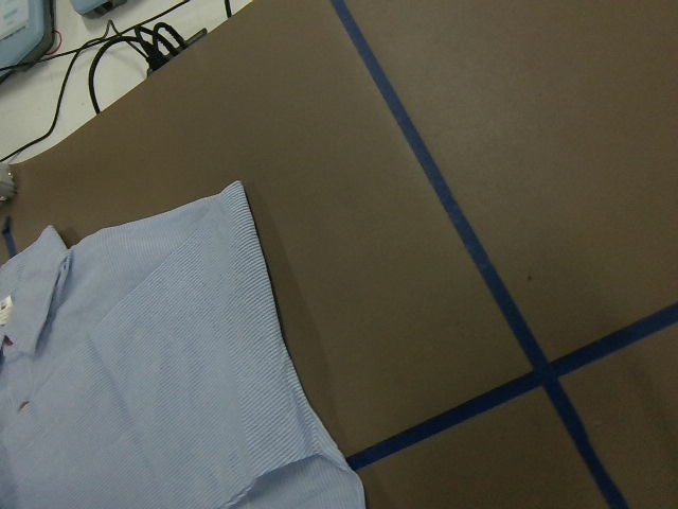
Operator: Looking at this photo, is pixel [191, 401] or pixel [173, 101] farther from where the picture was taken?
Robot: Pixel [173, 101]
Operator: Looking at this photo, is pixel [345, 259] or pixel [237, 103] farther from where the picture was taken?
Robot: Pixel [237, 103]
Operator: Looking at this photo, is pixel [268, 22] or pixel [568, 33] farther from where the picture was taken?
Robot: Pixel [268, 22]
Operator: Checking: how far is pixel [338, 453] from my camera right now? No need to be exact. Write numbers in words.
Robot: Thirty-three centimetres
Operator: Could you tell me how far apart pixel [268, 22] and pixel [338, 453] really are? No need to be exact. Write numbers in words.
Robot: Thirty-seven centimetres
